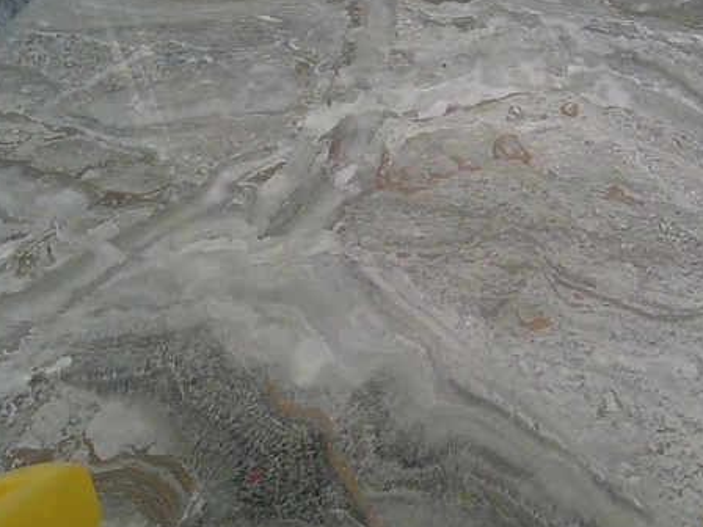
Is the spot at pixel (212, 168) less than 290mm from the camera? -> Yes
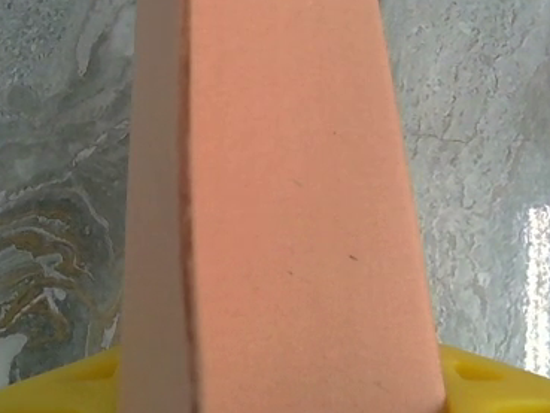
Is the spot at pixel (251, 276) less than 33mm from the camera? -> No
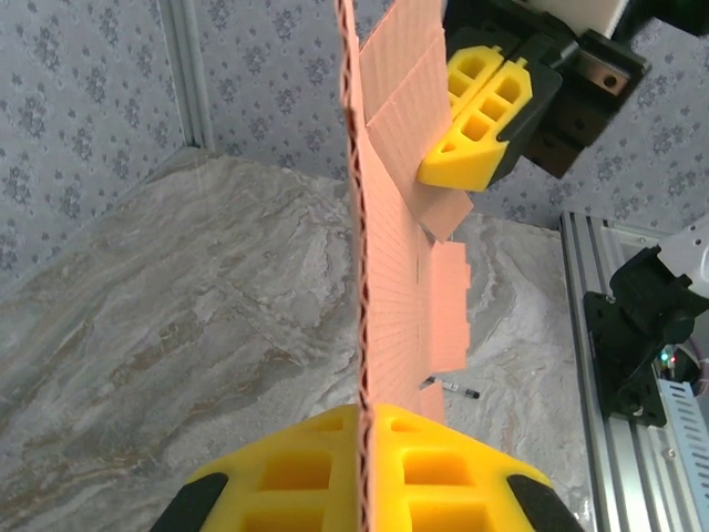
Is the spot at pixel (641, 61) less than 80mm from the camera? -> No
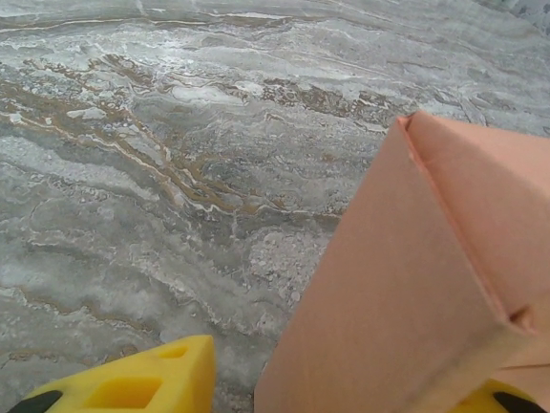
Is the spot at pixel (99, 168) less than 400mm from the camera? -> Yes
